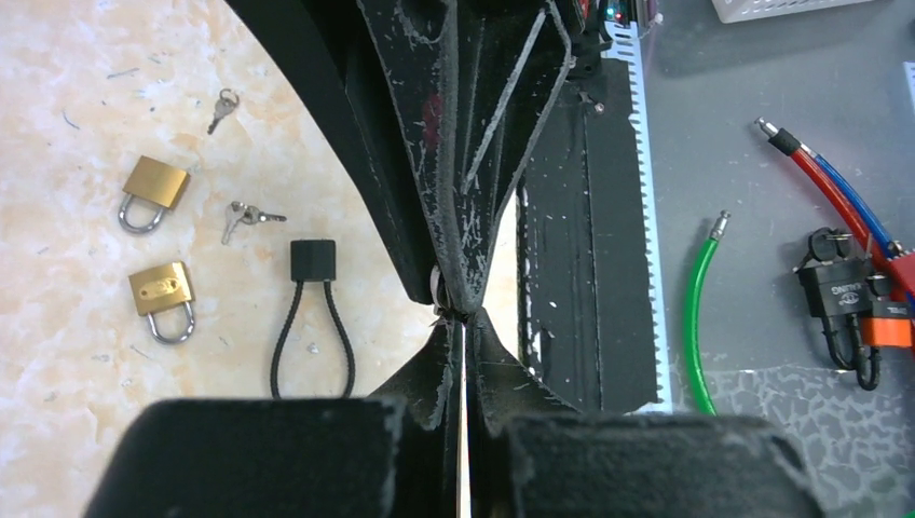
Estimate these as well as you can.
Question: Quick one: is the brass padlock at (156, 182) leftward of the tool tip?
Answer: yep

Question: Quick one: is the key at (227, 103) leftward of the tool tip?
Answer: yep

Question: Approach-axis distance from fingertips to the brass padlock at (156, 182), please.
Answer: 18.9 cm

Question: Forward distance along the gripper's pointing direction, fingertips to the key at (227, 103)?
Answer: 26.7 cm

